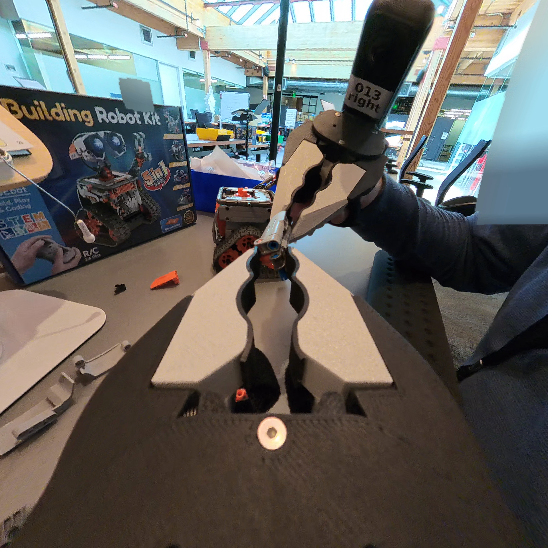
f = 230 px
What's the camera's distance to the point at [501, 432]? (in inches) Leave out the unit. 7.4
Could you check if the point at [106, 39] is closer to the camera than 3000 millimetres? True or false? false
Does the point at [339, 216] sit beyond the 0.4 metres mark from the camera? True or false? false
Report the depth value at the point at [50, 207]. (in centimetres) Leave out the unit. 31.2
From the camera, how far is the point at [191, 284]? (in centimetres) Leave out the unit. 35.4
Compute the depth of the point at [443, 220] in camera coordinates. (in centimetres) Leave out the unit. 34.2
